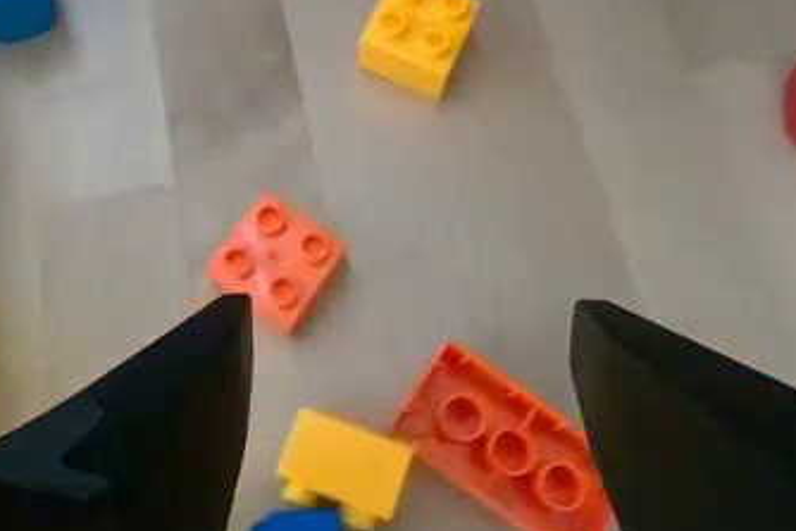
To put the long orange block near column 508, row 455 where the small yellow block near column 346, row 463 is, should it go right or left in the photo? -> left
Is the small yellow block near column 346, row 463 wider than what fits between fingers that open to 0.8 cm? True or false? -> true
